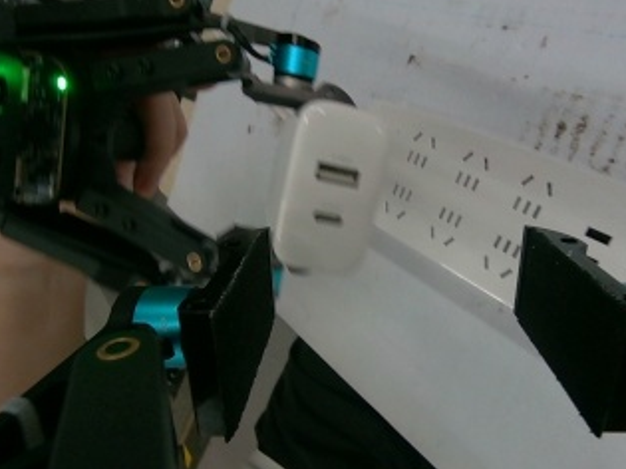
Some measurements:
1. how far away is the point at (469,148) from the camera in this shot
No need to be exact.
0.27 meters
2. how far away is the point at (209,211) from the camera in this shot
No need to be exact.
0.52 meters
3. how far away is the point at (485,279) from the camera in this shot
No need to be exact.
0.25 meters
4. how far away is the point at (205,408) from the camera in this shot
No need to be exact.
0.07 meters
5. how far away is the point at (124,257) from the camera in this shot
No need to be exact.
0.15 meters
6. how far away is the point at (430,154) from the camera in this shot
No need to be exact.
0.29 meters
